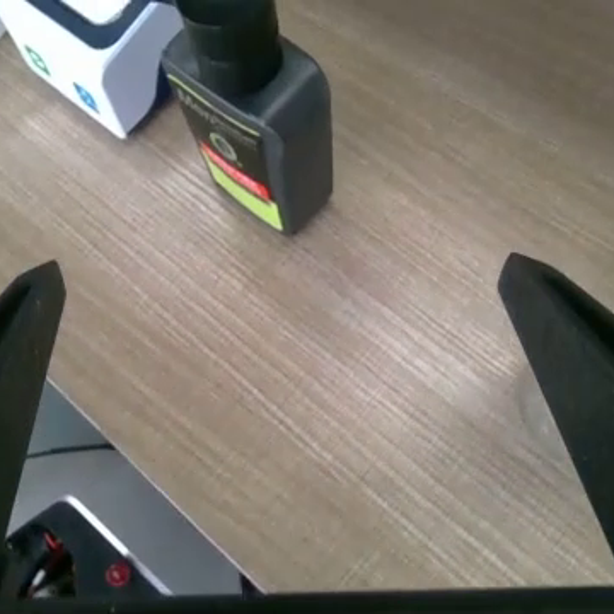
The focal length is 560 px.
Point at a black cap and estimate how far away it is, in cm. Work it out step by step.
Position in the image: (231, 67)
Opposite edges: (194, 49), (279, 38)
Size in pixels = √((279 − 194)² + (49 − 38)²) = 86 px
True size ≈ 2.9 cm
Distance from the camera = focal length × true size / size in pixels = 560 × 2.9 / 86 = 18.9 cm
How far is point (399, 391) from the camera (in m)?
0.264
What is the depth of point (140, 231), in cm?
31.2
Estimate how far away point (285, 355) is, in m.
0.278
